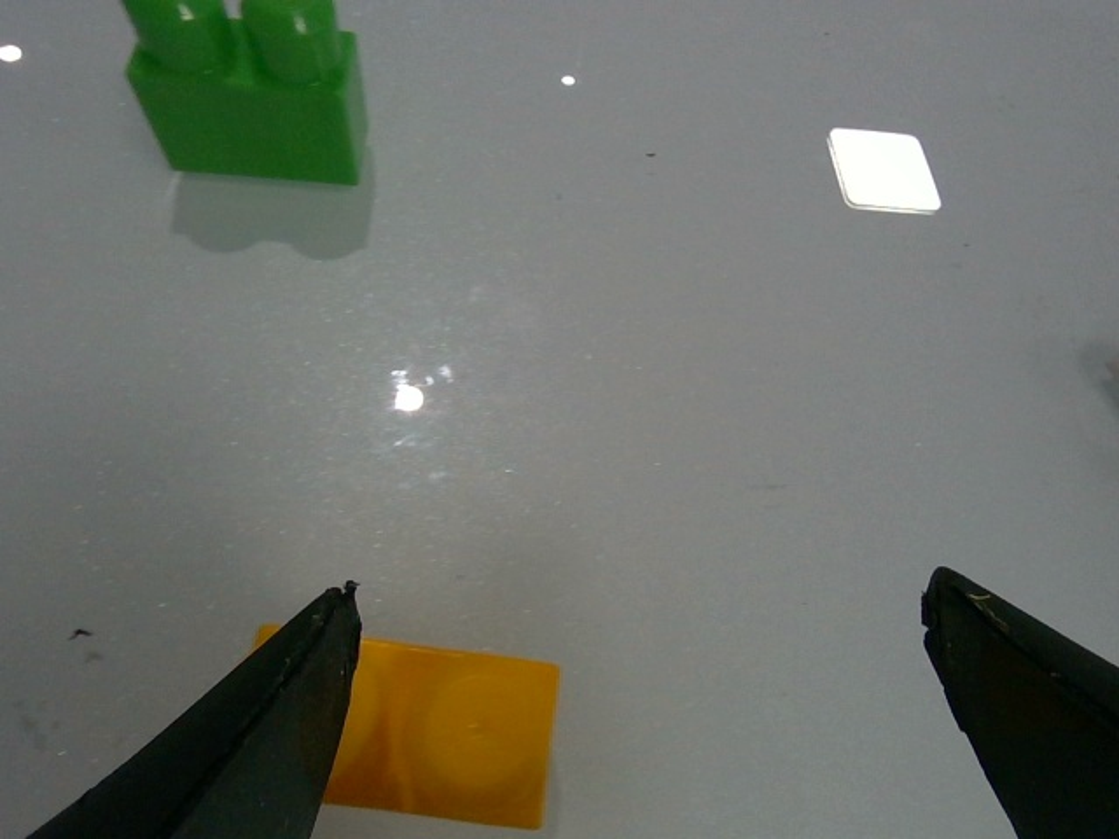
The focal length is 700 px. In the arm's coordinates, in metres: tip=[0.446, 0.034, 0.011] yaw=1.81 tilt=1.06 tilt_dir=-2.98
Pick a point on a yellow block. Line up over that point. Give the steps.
Yellow block: pixel (446, 734)
Spot straight below the gripper: (532, 690)
Error right in the image ≈ -0.023 m
Error up in the image ≈ -0.017 m
Image right, in the arm's axes = (cos(yaw), sin(yaw)) = (cos(1.81), sin(1.81)) = (-0.237, 0.972)
Image up, in the arm's axes = (-sin(yaw), cos(yaw)) = (-0.972, -0.237)
Move = error right * image right + error up * image up = -0.023 * (-0.237, 0.972) + (-0.017) * (-0.972, -0.237) = (0.022, -0.018) m
Target = tip + move = (0.446, 0.034) + (0.022, -0.018) = (0.468, 0.016) m
Length of the move = sqrt(0.022^2 + (-0.018)^2) = 0.028 m
Lined up already (within 0.02 m)? 0.028 >= 0.02, so no
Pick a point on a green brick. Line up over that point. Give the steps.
Green brick: pixel (254, 97)
Spot straight below the gripper: (532, 690)
Error right in the image ≈ -0.097 m
Error up in the image ≈ 0.160 m
Image right, in the arm's axes = (cos(yaw), sin(yaw)) = (cos(1.81), sin(1.81)) = (-0.237, 0.972)
Image up, in the arm's axes = (-sin(yaw), cos(yaw)) = (-0.972, -0.237)
Move = error right * image right + error up * image up = -0.097 * (-0.237, 0.972) + 0.160 * (-0.972, -0.237) = (-0.133, -0.132) m
Target = tip + move = (0.446, 0.034) + (-0.133, -0.132) = (0.313, -0.098) m
Length of the move = sqrt((-0.133)^2 + (-0.132)^2) = 0.187 m
Lined up already (within 0.02 m)? 0.187 >= 0.02, so no
